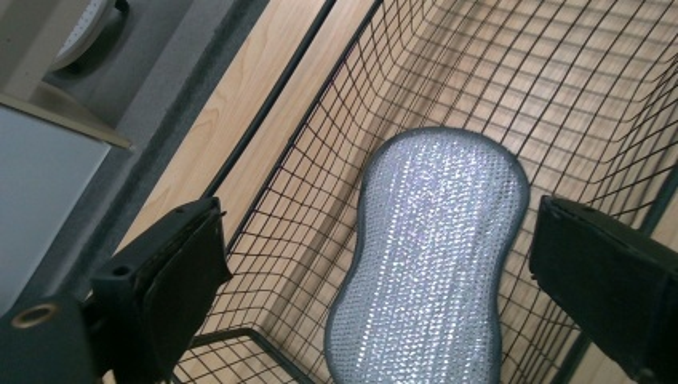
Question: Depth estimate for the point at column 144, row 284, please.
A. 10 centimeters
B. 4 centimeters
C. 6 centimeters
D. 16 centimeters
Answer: C.

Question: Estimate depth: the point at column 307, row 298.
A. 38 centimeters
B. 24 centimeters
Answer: B.

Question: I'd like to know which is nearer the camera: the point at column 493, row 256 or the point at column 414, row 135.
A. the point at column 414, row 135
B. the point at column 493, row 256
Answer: B.

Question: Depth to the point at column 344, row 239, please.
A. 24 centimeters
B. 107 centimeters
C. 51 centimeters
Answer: A.

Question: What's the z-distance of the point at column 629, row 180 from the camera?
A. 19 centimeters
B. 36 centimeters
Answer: A.

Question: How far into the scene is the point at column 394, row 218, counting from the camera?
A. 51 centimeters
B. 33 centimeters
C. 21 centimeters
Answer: C.

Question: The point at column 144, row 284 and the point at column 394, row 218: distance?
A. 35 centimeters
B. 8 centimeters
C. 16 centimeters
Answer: C.

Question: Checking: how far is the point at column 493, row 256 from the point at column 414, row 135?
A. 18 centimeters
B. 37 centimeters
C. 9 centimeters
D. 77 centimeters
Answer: C.

